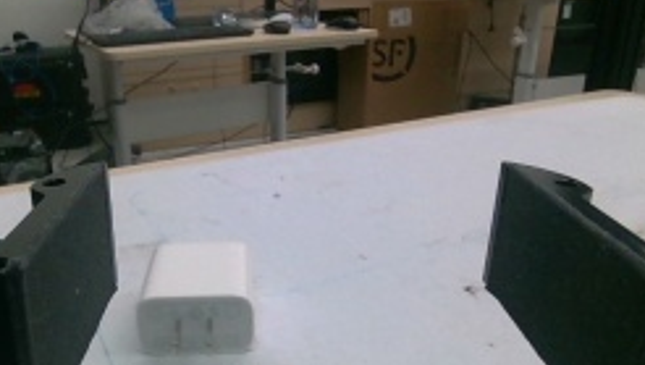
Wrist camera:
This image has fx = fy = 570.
Q1. Who's closer to the camera, the spot at (329, 116) or the charger seen at (197, 298)?
A1. The charger seen at (197, 298).

Q2. How far away does the spot at (40, 45) sit from the point where this was shot? Use meters.
A2. About 2.44 metres.

Q3. Check whether the distance from the camera to the spot at (368, 258) exceeds 0.43 metres.
A3. No.

Q4. Camera-to-spot at (496, 329) range? Use meters.
A4. About 0.26 metres.

Q5. The spot at (344, 80): less than 6.4 metres from camera?
A5. Yes.

Q6. Can you see whether the spot at (95, 127) or the spot at (116, 140) is farther from the camera?
A6. The spot at (95, 127).

